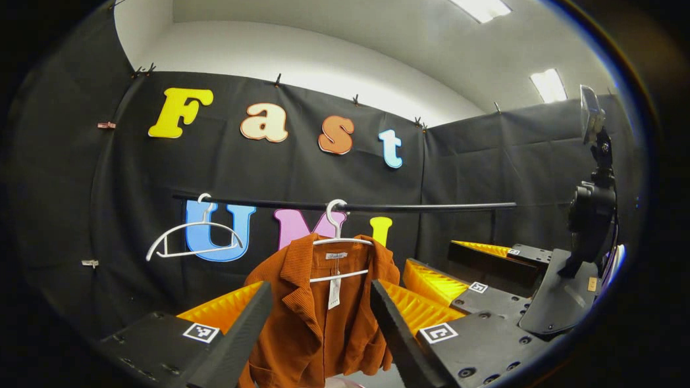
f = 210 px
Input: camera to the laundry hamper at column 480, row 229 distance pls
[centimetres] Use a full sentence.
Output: The camera can't see the laundry hamper from here.
Input: What's the distance to pixel column 204, row 42 from the camera position? [centimetres] Use a full sentence.
Output: From the viewpoint of this photo, pixel column 204, row 42 is 97.6 centimetres away.
Input: Is pixel column 167, row 120 nearer the camera than pixel column 250, row 279, or is it the reverse? Use a full sentence.
Output: Depth-wise, of pixel column 167, row 120 and pixel column 250, row 279, the nearer is pixel column 250, row 279.
Input: is the rust-brown jacket behind pixel column 180, row 87 depth-wise
Answer yes or no.
Output: No
Input: Locate the black rail with one point.
Output: column 362, row 207
